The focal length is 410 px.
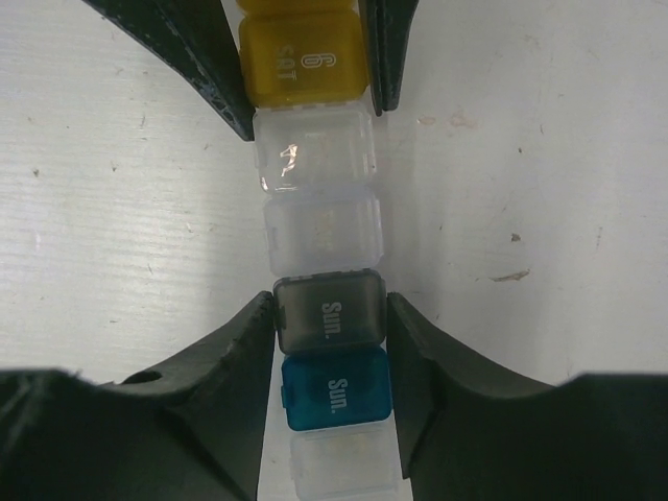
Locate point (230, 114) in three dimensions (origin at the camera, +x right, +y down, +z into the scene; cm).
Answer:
(-3.3, -4.3, 12.5)

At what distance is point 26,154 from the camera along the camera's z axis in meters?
0.153

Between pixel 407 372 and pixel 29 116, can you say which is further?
pixel 29 116

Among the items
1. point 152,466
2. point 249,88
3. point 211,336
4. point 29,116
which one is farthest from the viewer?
point 29,116

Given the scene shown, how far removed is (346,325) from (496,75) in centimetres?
11.4

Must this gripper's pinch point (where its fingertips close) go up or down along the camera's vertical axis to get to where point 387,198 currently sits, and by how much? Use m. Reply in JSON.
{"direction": "up", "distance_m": 0.039}

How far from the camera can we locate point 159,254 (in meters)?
0.160

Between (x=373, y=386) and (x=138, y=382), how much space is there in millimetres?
89

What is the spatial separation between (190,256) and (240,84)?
6.9 centimetres

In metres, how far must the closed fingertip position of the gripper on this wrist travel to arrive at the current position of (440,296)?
0.049

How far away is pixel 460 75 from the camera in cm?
15.9

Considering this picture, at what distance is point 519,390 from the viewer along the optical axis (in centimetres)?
6.3

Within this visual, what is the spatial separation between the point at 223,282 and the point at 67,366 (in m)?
0.073

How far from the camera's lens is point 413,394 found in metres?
0.098

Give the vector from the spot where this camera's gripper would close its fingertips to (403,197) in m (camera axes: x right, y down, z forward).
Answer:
(0.029, -0.040, 0.013)

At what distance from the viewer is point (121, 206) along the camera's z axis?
0.515 ft

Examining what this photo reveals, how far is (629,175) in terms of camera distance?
0.548 ft

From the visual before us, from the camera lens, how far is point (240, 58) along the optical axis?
0.132 metres

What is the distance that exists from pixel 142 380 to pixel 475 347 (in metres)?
0.138

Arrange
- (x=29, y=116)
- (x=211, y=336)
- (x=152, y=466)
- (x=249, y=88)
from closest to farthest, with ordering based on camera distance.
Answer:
(x=152, y=466), (x=211, y=336), (x=249, y=88), (x=29, y=116)

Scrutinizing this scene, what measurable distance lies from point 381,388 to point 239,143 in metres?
0.106

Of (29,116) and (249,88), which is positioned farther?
(29,116)

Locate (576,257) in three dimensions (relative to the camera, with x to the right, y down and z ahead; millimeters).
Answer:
(102, 2, 170)

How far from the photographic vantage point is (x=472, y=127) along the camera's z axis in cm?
16.1

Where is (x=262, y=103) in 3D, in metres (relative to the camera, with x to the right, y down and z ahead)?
(-0.024, -0.049, 0.132)

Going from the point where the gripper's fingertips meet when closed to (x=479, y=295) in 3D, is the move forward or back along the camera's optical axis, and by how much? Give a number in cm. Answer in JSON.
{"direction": "forward", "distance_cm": 2.0}

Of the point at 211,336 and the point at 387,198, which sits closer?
the point at 211,336
